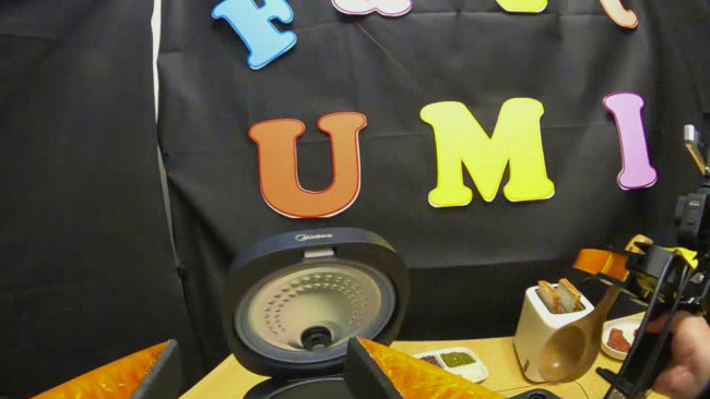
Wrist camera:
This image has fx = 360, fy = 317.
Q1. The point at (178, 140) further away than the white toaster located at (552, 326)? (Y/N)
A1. Y

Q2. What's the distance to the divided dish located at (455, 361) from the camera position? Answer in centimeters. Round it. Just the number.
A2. 61

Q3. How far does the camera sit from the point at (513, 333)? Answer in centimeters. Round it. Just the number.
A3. 81

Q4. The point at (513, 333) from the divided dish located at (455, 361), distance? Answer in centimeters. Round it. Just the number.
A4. 30

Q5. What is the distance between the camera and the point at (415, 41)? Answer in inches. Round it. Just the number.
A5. 32

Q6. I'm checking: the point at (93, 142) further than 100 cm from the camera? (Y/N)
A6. N

